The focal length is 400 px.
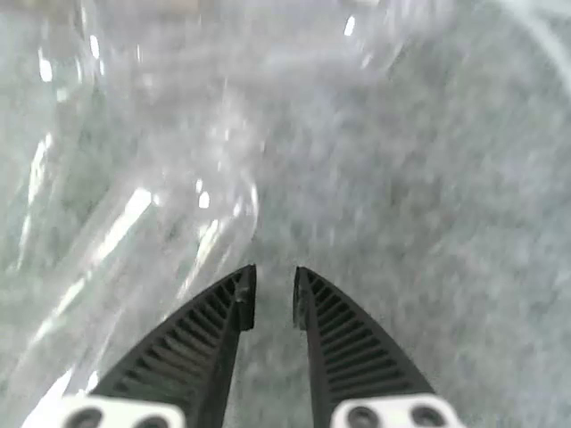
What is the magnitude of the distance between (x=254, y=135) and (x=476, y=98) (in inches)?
3.38

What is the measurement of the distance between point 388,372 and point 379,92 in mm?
103

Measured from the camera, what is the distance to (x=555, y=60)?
15.8cm

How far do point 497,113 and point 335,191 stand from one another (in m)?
0.069

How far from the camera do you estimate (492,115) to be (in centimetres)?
15.4

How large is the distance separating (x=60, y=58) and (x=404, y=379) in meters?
0.158

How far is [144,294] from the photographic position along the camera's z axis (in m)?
0.140

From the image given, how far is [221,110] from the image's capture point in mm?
151

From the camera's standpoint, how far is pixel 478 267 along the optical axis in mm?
148

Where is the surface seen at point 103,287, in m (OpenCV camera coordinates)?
(-0.066, 0.025, 0.140)

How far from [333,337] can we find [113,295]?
0.268ft

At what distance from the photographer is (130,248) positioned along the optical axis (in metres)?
0.143

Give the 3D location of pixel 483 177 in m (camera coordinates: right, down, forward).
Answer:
(0.071, -0.014, 0.152)

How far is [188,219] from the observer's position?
0.145 metres

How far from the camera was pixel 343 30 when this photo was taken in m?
0.154

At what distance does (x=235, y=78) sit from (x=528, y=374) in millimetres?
152

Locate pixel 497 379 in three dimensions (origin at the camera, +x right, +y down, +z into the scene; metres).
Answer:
(0.073, 0.059, 0.144)

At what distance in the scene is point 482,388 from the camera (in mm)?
143
